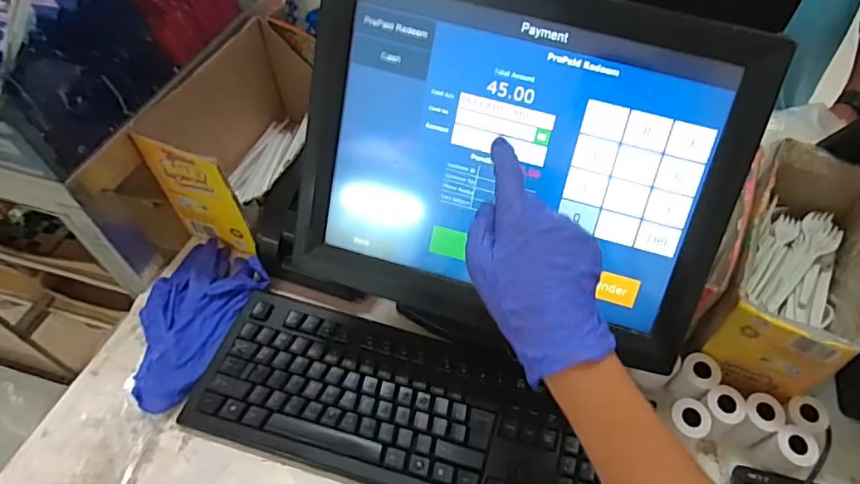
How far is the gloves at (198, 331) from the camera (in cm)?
55.9
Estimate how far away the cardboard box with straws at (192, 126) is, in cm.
61.7
